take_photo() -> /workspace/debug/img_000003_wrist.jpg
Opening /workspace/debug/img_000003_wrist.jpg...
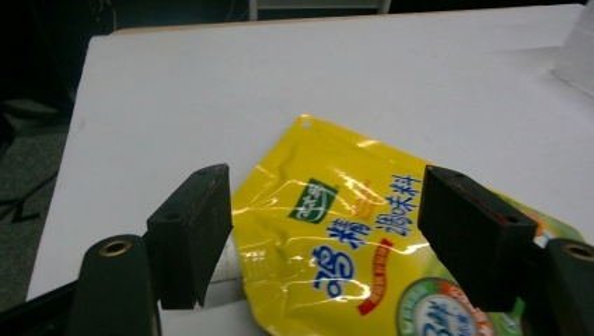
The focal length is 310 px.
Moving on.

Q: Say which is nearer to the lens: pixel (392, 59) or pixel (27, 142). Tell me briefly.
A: That's pixel (392, 59).
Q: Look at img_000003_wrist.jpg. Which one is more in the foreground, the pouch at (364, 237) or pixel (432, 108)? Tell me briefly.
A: The pouch at (364, 237).
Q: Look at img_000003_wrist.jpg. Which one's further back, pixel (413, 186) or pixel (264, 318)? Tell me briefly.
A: It would be pixel (413, 186).
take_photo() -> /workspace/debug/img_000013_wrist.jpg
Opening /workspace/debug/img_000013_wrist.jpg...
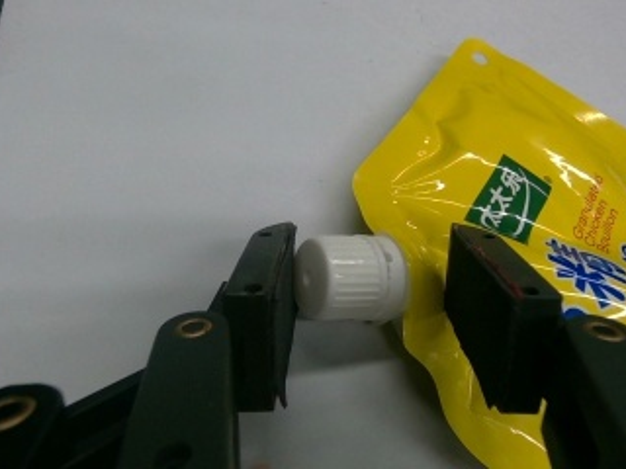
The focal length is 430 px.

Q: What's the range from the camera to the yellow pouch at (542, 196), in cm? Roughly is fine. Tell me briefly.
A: 12 cm from the camera.
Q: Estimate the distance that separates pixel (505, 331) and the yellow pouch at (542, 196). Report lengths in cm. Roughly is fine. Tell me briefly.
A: ~7 cm
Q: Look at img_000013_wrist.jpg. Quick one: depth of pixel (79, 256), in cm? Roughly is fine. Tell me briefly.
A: 11 cm from the camera.
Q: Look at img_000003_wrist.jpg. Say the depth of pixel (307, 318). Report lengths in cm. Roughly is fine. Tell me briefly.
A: The camera is 14 cm from pixel (307, 318).
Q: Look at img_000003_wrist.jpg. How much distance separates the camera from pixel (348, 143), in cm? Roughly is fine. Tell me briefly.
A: The depth is 22 cm.
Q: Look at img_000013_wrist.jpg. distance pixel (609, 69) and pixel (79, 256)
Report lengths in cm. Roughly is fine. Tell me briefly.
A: ~25 cm
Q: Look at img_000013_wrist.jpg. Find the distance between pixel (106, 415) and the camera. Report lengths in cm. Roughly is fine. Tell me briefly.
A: Somewhere near 6 cm.
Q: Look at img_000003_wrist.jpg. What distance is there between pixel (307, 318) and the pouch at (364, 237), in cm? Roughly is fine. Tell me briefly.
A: Around 5 cm.
